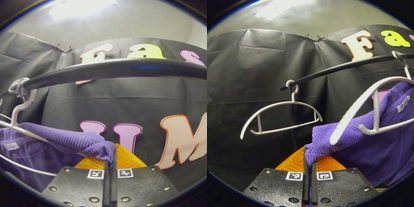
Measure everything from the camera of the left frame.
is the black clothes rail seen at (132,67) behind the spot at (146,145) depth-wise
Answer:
no
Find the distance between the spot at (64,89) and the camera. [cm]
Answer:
57.2 cm
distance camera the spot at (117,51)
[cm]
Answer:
53.0 cm
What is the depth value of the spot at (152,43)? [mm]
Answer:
460 mm
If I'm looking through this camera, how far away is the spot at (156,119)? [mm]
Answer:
322 mm
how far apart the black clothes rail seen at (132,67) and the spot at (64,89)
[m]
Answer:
0.588 m
